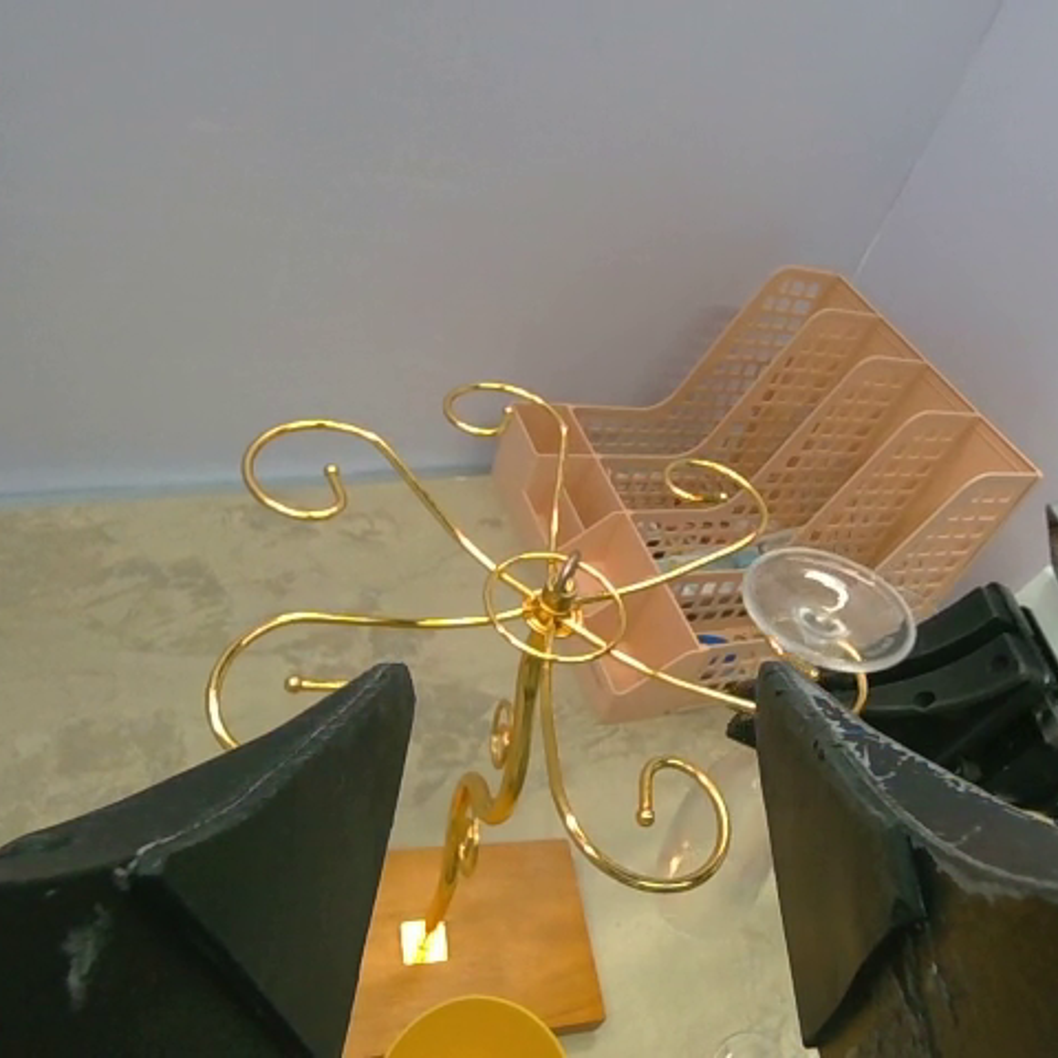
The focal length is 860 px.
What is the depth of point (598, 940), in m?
0.575
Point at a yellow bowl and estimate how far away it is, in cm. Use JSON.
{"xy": [474, 1026], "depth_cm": 36.8}
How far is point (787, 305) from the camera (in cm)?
89.5
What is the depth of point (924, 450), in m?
0.753
